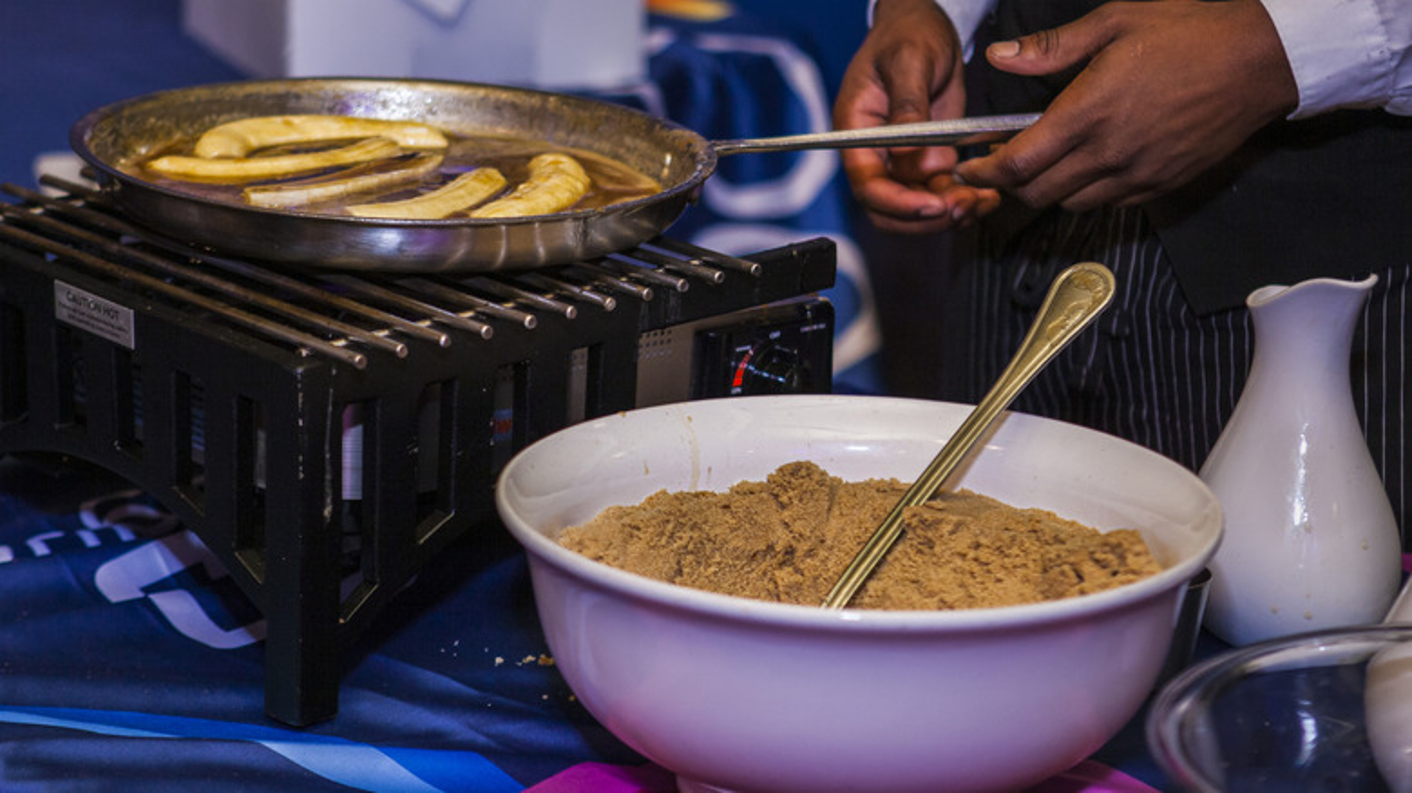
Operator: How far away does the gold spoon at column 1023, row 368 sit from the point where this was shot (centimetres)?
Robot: 85.8
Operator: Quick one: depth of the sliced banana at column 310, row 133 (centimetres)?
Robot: 113.8
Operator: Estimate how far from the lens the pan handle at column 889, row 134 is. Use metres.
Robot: 1.007
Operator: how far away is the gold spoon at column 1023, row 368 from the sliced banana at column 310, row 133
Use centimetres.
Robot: 47.0
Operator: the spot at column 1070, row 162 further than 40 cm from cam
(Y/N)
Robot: Y
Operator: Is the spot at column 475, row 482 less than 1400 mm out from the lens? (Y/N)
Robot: Y
